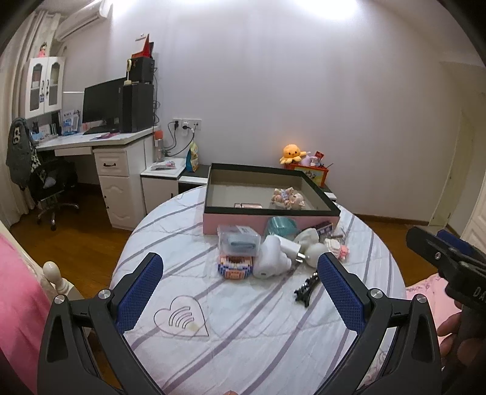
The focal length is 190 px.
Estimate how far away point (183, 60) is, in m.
1.156
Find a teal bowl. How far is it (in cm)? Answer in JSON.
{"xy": [281, 226], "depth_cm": 32.0}
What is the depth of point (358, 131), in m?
1.382
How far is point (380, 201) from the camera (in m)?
1.705
